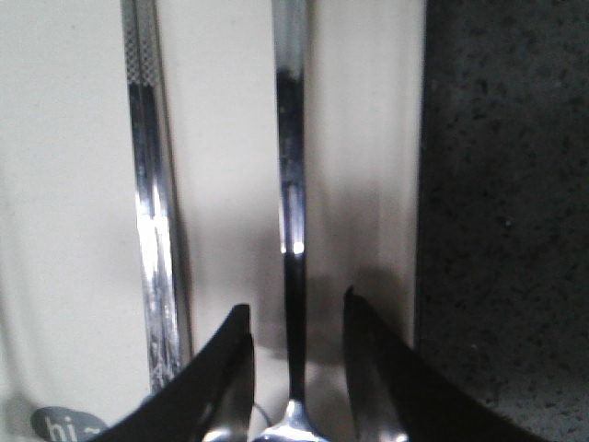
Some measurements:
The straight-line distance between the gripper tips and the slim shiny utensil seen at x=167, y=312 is 4.6 centimetres.
